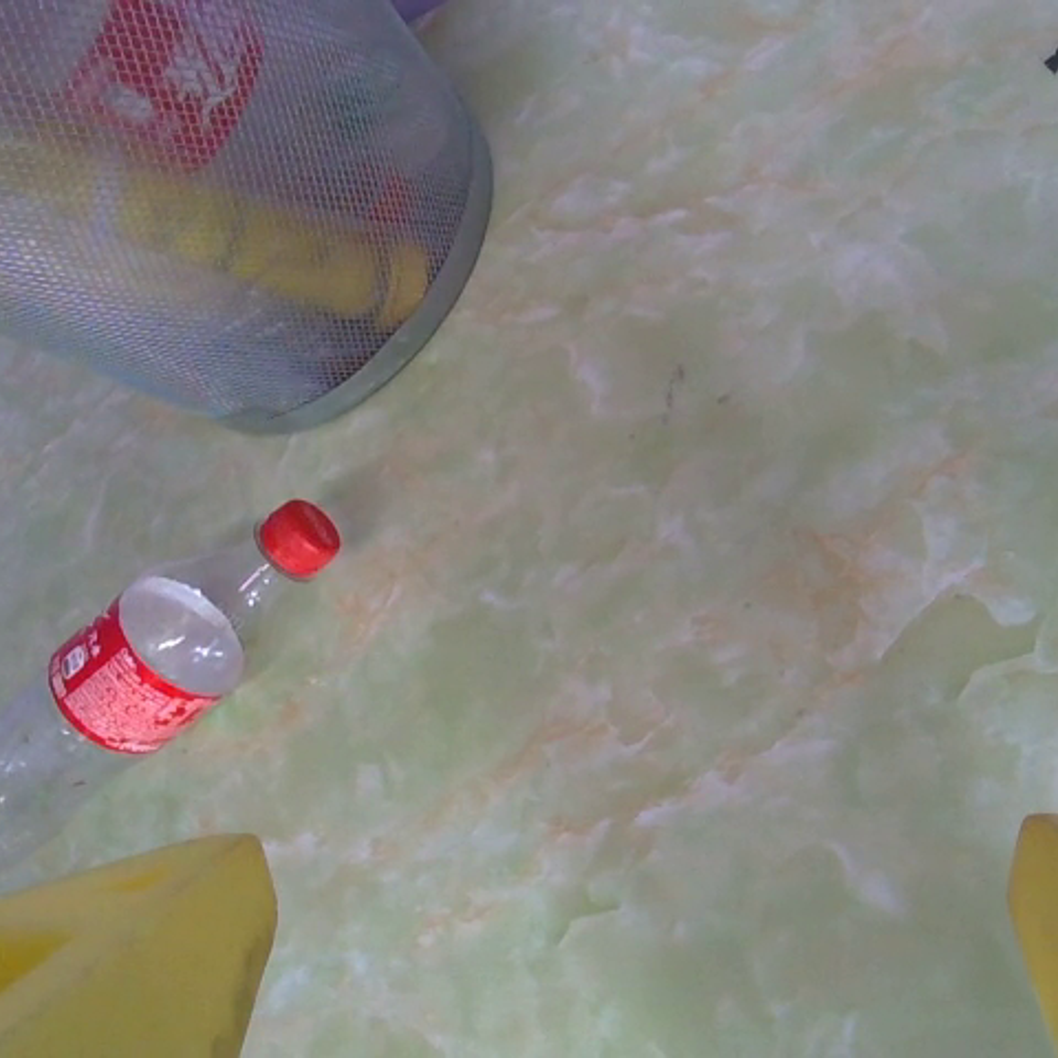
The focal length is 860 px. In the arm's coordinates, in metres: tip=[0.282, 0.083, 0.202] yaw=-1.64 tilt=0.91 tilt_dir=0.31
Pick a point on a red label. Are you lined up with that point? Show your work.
Red label: pixel (177, 67)
Where the gripper would land if lowered straight down: (920, 870)
Offset right in the picture: about -0.166 m
Offset up in the picture: about 0.242 m
Picture right, in the arm's axes = (cos(yaw), sin(yaw)) = (cos(-1.64), sin(-1.64)) = (-0.069, -0.998)
Picture up, in the arm's axes = (-sin(yaw), cos(yaw)) = (0.998, -0.069)
Move = offset right * picture right + offset up * picture up = -0.166 * (-0.069, -0.998) + 0.242 * (0.998, -0.069) = (0.253, 0.149) m
Goal = tip + move = (0.282, 0.083) + (0.253, 0.149) = (0.535, 0.232) m
Length of the move = sqrt(0.253^2 + 0.149^2) = 0.294 m
Lined up (within 0.02 m)? 0.294 >= 0.02, so no
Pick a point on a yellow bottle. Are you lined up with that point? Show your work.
Yellow bottle: pixel (287, 254)
Where the gripper would land if lowered straight down: (920, 870)
Offset right in the picture: about -0.190 m
Offset up in the picture: about 0.229 m
Picture right, in the arm's axes = (cos(yaw), sin(yaw)) = (cos(-1.64), sin(-1.64)) = (-0.069, -0.998)
Picture up, in the arm's axes = (-sin(yaw), cos(yaw)) = (0.998, -0.069)
Move = offset right * picture right + offset up * picture up = -0.190 * (-0.069, -0.998) + 0.229 * (0.998, -0.069) = (0.242, 0.174) m
Goal = tip + move = (0.282, 0.083) + (0.242, 0.174) = (0.524, 0.257) m
Length of the move = sqrt(0.242^2 + 0.174^2) = 0.298 m
Lined up (within 0.02 m)? 0.298 >= 0.02, so no
